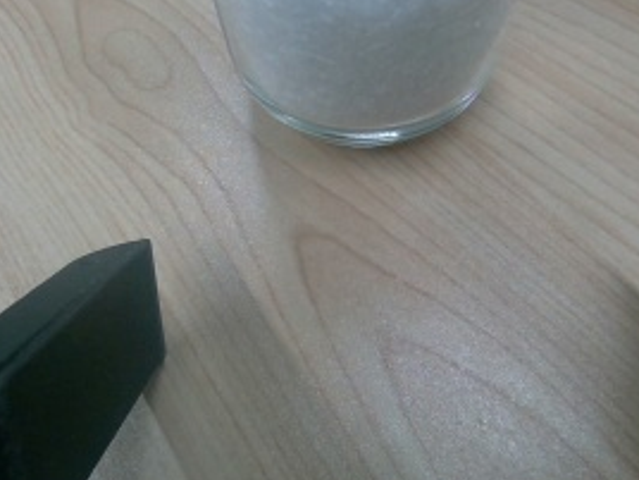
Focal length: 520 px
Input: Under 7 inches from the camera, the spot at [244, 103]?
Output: Yep.
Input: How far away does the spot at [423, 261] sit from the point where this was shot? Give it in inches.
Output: 3.7 inches.
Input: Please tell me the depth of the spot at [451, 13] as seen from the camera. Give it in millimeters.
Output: 72 millimeters.
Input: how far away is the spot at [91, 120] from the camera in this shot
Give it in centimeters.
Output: 11.3 centimeters.
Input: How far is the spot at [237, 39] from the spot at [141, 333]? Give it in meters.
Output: 0.049 meters.
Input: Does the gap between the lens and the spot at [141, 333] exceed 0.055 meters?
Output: Yep.
